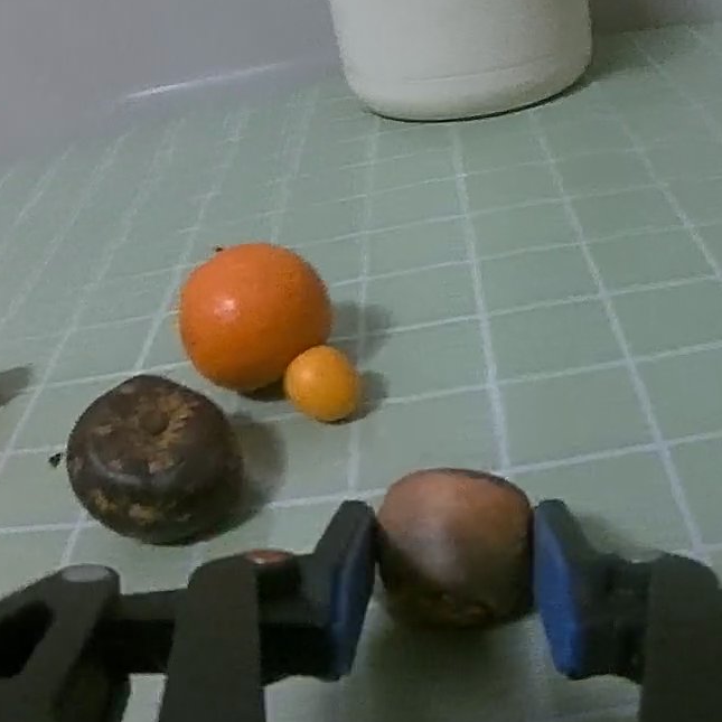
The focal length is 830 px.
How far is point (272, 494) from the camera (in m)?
0.200
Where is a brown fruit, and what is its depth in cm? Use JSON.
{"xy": [451, 545], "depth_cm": 13.3}
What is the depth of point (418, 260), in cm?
28.6
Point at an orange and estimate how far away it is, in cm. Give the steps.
Location: (252, 308)
Endpoints: (192, 362), (309, 264)
Size in the image = √((309 - 192)² + (362 - 264)²) = 153 px
Physical size ≈ 4.2 cm
Distance from the camera = focal length × physical size / size in the image = 830 × 4.2 / 153 = 22.8 cm
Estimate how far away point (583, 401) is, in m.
0.212
